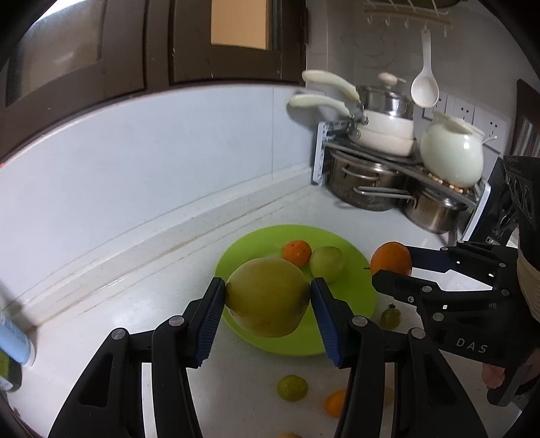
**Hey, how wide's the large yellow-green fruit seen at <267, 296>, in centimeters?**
4.5 centimeters

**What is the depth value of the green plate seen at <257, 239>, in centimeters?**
32.9 centimeters

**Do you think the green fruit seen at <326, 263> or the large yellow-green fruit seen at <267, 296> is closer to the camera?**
The large yellow-green fruit

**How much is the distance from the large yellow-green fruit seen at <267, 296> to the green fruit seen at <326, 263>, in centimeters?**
17.3 centimeters

